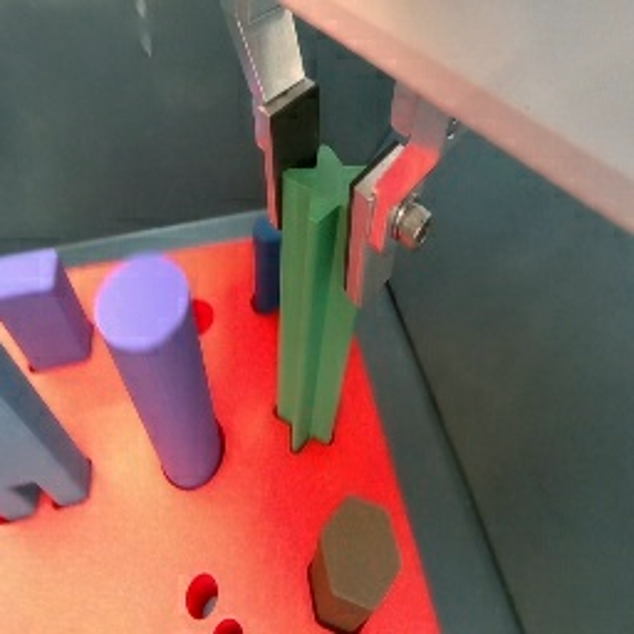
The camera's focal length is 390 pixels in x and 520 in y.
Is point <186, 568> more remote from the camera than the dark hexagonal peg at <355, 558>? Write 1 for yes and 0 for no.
1
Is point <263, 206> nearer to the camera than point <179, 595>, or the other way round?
point <179, 595>
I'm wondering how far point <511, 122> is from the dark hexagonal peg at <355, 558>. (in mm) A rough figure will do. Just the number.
129
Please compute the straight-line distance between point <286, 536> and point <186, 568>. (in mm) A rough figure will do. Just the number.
50
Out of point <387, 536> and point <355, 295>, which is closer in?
point <355, 295>
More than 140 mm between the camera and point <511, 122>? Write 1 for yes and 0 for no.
0
